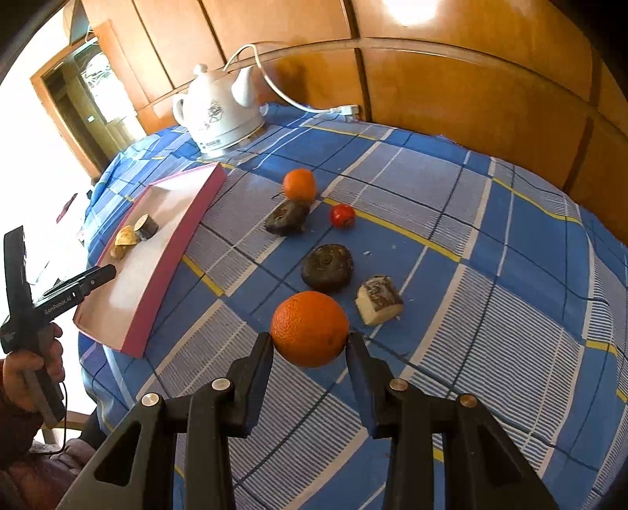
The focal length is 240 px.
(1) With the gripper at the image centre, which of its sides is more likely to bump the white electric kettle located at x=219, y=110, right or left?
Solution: left
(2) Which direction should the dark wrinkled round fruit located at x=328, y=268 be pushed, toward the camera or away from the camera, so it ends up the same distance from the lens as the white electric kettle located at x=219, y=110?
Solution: away from the camera
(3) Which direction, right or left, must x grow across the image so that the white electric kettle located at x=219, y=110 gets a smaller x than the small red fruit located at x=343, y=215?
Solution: right
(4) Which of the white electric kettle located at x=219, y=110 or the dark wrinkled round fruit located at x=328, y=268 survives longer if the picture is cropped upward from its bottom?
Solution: the white electric kettle
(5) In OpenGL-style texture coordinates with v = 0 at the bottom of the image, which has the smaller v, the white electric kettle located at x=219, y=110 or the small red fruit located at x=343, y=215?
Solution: the small red fruit
